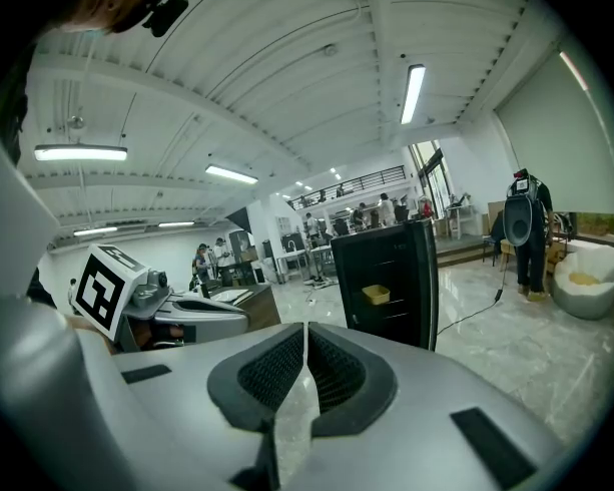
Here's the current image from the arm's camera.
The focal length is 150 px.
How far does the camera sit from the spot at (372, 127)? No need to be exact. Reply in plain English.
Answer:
Along the camera's viewing axis, the spot at (372, 127) is 8 feet out.
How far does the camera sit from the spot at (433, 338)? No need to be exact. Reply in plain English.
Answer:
Along the camera's viewing axis, the spot at (433, 338) is 3 feet out.
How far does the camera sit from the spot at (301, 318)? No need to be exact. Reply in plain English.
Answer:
Along the camera's viewing axis, the spot at (301, 318) is 7 feet out.
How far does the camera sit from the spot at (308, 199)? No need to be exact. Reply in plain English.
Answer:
Along the camera's viewing axis, the spot at (308, 199) is 20 feet out.
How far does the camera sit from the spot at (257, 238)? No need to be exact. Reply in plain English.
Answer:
Along the camera's viewing axis, the spot at (257, 238) is 16 feet out.
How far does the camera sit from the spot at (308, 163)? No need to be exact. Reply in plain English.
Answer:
Along the camera's viewing axis, the spot at (308, 163) is 12 feet out.
